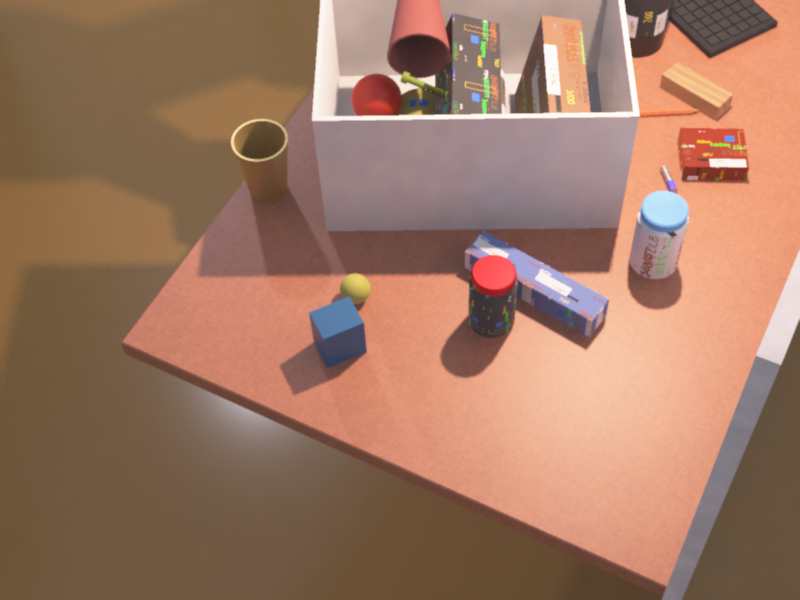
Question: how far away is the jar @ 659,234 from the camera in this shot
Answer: ~1.54m

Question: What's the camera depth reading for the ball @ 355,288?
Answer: ~1.58m

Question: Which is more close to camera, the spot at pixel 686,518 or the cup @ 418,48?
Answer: the spot at pixel 686,518

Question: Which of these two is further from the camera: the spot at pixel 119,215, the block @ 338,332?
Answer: the spot at pixel 119,215

